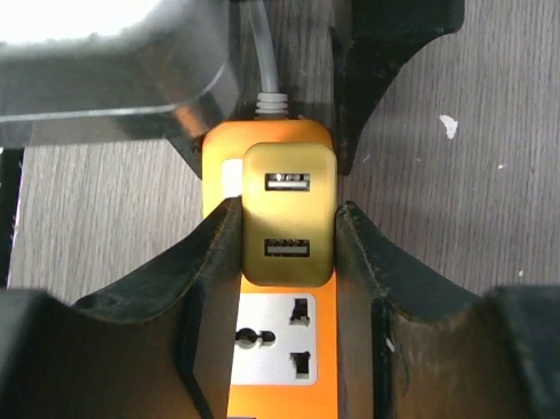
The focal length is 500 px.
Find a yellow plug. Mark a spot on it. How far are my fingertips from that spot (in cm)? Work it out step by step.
Where the fingertips would meet: pixel (286, 211), depth: about 14.9 cm
Yellow plug: pixel (287, 168), depth: about 13.6 cm
Ahead = object depth - fingertip depth = 13.6 - 14.9 = -1.3 cm
Right of the fingertips: about 0.0 cm
Down from the fingertips: about -1.3 cm
Total distance = sqrt(ahead^2 + right^2 + down^2) = sqrt((-1.3)^2 + 0.0^2 + (-1.3)^2) = 1.8 cm
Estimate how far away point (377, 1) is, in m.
0.10
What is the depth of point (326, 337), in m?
0.18
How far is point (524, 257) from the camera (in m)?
0.20
